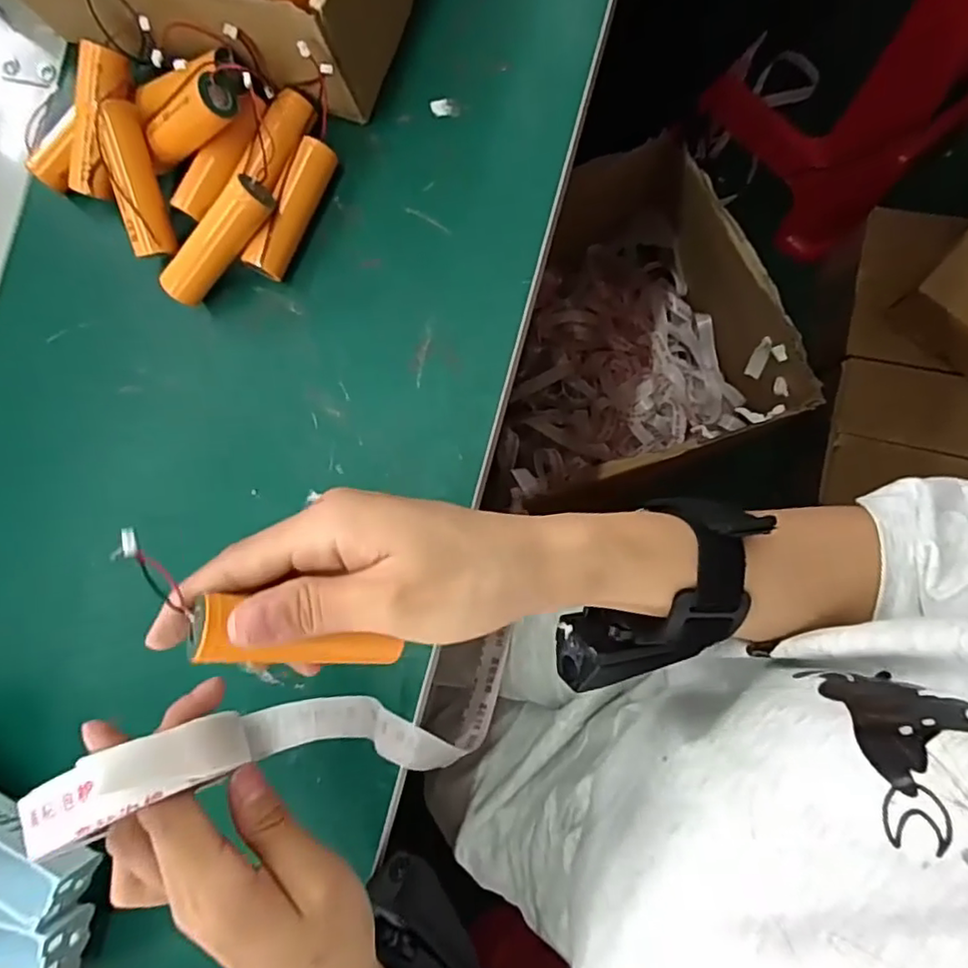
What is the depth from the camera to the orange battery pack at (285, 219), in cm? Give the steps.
Opposite edges: (326, 143), (260, 272)
Real span across the line of sight ≈ 7.5 cm
Span in pixels = √((326 - 260)² + (272 - 143)²) = 145 px
Focal length ≈ 610 px
Depth = focal length × real span / span in pixels = 610 × 7.5 / 145 = 31.6 cm
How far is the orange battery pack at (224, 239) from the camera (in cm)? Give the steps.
Opposite edges: (263, 184), (174, 300)
Real span across the line of sight ≈ 7.4 cm
Span in pixels = √((263 - 174)² + (300 - 184)²) = 146 px
Depth = focal length × real span / span in pixels = 610 × 7.4 / 146 = 30.9 cm
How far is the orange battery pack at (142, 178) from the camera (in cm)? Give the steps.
Opposite edges: (109, 100), (157, 256)
Real span across the line of sight ≈ 8.5 cm
Span in pixels = √((157 - 109)² + (256 - 100)²) = 163 px
Depth = focal length × real span / span in pixels = 610 × 8.5 / 163 = 31.8 cm
